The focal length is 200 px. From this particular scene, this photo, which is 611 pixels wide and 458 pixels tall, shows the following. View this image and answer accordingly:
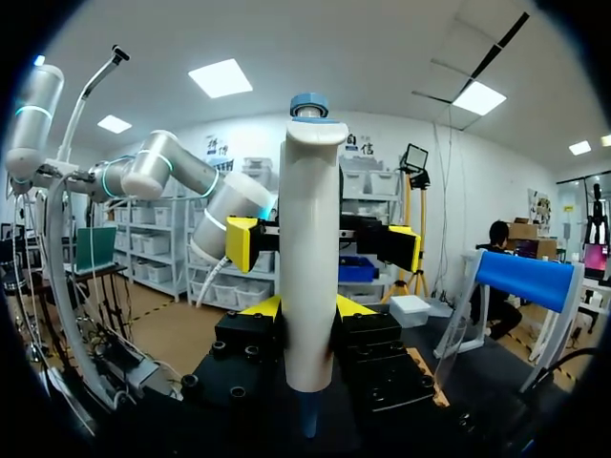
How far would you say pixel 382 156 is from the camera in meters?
2.363

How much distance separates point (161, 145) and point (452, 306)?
3.131m

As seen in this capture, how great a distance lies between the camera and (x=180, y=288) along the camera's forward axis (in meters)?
2.142

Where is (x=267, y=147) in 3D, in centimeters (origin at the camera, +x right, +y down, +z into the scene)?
(-56.1, -102.0, 251.9)

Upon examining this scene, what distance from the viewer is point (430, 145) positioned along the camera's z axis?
2300mm

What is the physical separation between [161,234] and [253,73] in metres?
2.551

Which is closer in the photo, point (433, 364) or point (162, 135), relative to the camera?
point (433, 364)

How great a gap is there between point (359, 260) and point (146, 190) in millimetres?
2151

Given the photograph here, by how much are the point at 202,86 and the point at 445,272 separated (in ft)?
12.715

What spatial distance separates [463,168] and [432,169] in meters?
0.603

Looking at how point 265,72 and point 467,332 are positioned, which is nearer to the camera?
point 467,332

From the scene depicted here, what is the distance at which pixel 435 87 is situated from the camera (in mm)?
1527

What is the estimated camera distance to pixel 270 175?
2180 mm

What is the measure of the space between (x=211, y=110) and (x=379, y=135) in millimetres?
2387

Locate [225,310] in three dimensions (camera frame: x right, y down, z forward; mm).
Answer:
(-981, 1013, 2054)

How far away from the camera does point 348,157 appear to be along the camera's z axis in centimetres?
239.8

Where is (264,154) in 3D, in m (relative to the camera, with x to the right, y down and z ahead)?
(-0.595, -0.925, 2.520)

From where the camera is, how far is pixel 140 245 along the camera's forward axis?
2.169 m

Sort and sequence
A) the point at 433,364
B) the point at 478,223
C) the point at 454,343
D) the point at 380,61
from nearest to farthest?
1. the point at 454,343
2. the point at 433,364
3. the point at 380,61
4. the point at 478,223

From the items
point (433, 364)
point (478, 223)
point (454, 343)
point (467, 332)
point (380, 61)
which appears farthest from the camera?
point (478, 223)

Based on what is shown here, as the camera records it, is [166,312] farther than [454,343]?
Yes

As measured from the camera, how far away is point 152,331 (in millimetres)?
1256

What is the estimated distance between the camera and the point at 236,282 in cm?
213.4
